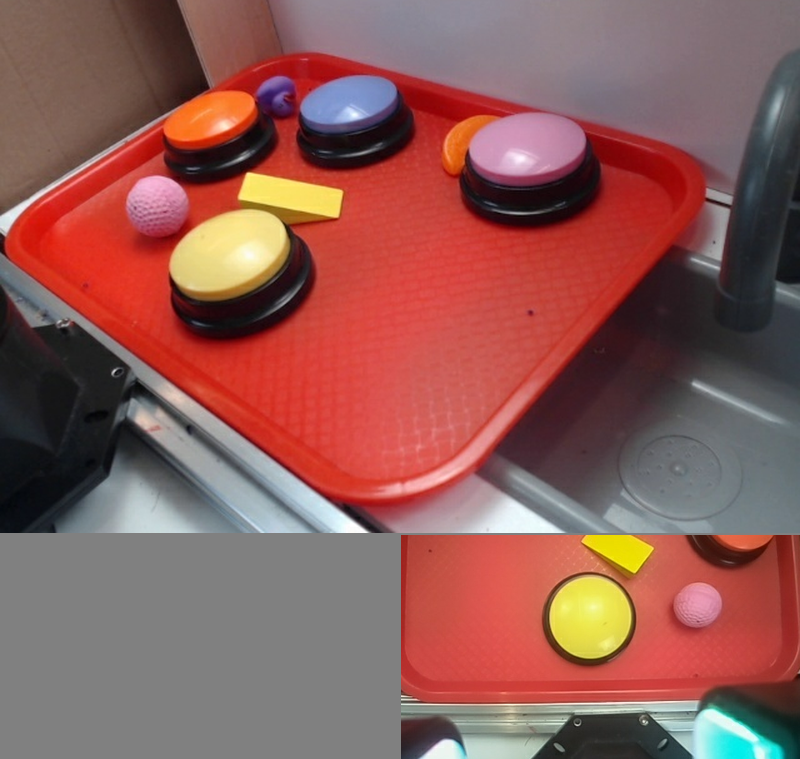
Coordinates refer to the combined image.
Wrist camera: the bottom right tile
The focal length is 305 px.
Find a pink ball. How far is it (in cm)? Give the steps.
Location: (697, 605)
Edges: (680, 622), (715, 588)
Size in pixels = sqrt((715 - 680)^2 + (622 - 588)^2) = 49 px
True size: about 4.0 cm
Distance = focal length * true size / size in pixels = 305 * 4.0 / 49 = 24.9 cm
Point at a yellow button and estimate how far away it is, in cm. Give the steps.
Location: (588, 618)
Edges: (560, 584), (617, 653)
Size in pixels = sqrt((617 - 560)^2 + (653 - 584)^2) = 89 px
True size: about 7.8 cm
Distance = focal length * true size / size in pixels = 305 * 7.8 / 89 = 26.7 cm
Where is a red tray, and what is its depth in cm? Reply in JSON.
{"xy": [407, 567], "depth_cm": 29.6}
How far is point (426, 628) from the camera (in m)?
0.29
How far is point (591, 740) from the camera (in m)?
0.26
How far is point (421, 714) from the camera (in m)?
0.29
